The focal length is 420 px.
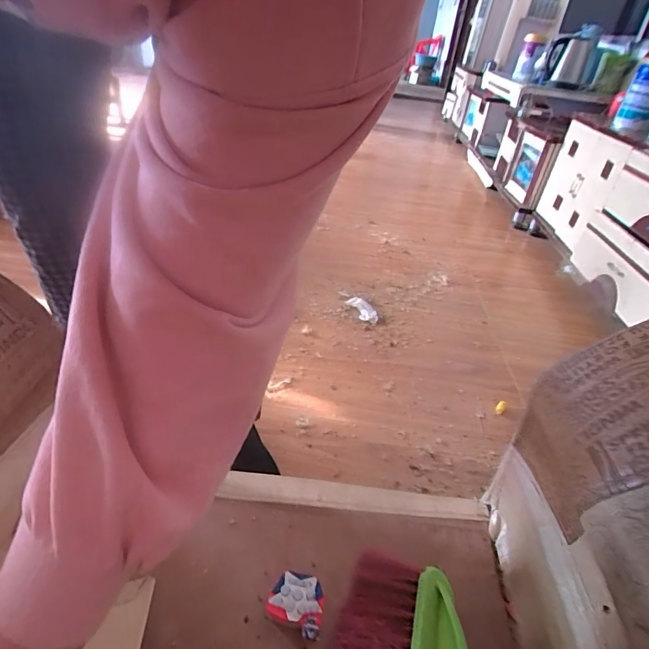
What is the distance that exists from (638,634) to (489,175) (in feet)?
8.264

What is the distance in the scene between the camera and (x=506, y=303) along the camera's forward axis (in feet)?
5.699

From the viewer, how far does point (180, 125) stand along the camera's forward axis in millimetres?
204

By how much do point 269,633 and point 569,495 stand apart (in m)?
0.339

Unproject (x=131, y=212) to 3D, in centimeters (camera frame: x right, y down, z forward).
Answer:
(-10.3, -6.0, 22.4)

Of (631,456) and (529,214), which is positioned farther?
(529,214)

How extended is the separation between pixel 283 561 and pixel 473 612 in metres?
0.229

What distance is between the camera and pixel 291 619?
44.4 centimetres

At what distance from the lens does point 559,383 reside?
0.433m

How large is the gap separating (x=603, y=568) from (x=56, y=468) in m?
0.394

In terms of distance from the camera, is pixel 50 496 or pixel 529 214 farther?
pixel 529 214

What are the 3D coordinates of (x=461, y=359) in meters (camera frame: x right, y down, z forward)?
(0.375, 0.096, 1.146)

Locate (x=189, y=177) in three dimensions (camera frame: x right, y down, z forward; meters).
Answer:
(-0.066, -0.072, 0.205)

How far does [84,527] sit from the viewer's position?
22.8cm

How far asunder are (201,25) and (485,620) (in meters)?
0.602

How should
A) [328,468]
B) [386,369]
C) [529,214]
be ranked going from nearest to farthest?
[328,468], [386,369], [529,214]

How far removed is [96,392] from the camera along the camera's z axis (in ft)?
0.744

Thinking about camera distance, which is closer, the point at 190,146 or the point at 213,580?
the point at 190,146

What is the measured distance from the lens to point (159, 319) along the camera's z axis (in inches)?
9.03

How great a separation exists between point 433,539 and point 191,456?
420 mm

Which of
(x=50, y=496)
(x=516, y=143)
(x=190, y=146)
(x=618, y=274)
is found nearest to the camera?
(x=190, y=146)

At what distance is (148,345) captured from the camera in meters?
0.232

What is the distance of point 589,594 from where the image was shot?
36.8cm
